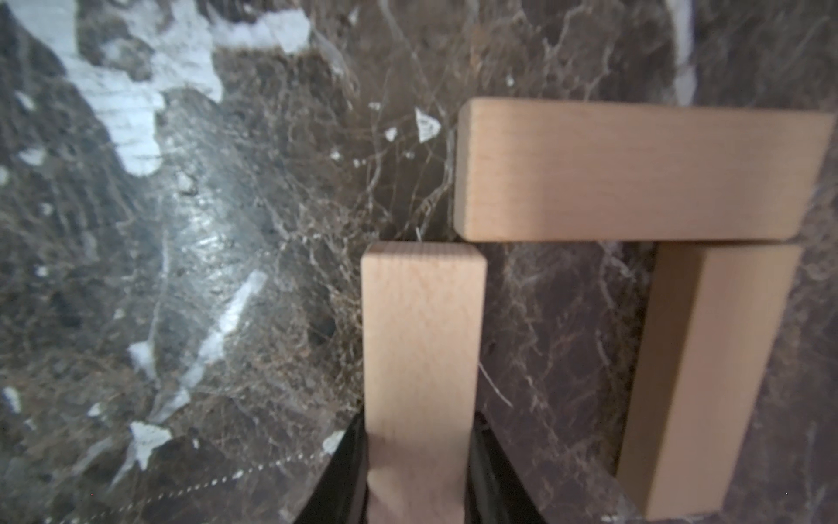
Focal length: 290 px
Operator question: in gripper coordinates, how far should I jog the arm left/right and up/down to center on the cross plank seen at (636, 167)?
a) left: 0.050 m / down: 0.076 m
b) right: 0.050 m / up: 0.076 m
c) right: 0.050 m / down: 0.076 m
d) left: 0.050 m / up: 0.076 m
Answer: b
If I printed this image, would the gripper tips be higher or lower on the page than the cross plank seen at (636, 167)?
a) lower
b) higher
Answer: a
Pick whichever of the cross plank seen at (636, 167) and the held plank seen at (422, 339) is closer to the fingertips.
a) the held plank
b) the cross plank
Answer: a
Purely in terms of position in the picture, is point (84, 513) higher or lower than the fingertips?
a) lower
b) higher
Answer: a
